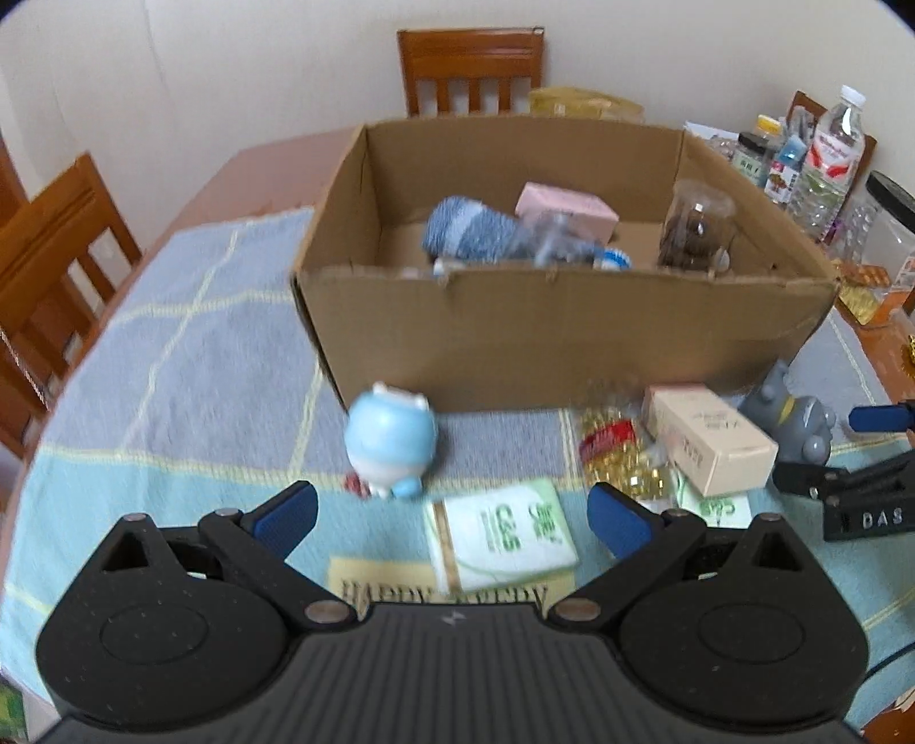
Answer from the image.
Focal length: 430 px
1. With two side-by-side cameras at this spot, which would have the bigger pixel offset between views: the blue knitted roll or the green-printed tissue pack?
the green-printed tissue pack
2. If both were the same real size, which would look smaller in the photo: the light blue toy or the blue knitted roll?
the blue knitted roll
